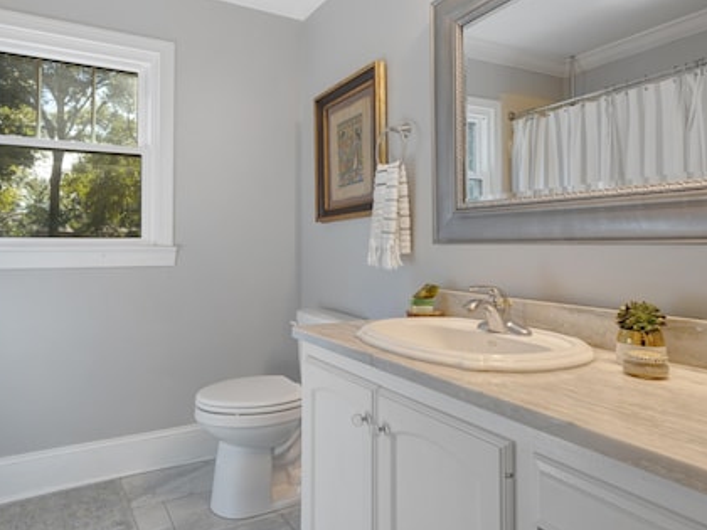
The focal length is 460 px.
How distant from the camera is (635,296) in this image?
118cm

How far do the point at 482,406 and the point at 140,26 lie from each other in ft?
7.39

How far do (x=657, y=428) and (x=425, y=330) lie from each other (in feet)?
2.43

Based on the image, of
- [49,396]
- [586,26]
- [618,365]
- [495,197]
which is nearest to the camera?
[618,365]

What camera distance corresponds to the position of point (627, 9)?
1.18 metres

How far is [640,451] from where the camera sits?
0.62 metres

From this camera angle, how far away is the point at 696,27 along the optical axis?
1065 mm

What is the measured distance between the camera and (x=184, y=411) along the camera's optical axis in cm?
227

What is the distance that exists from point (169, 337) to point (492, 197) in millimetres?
1623

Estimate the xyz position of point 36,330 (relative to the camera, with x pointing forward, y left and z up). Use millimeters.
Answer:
(1914, 1399, -288)

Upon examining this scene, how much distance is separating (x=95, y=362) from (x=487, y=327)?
174cm

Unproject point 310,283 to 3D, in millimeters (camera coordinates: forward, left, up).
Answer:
(2482, 243, -96)

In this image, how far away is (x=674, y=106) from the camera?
1.11 meters

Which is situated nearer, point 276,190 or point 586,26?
point 586,26

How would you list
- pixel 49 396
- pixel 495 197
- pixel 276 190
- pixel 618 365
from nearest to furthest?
pixel 618 365 < pixel 495 197 < pixel 49 396 < pixel 276 190

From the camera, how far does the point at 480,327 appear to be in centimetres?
134

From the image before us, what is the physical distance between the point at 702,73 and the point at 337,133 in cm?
145

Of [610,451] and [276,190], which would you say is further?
[276,190]

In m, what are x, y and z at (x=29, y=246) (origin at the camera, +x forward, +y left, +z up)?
(1.88, 1.41, 0.08)

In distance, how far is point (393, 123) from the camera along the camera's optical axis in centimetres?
189

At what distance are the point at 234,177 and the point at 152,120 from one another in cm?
49

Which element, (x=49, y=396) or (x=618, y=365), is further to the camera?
(x=49, y=396)

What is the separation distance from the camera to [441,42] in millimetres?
1627
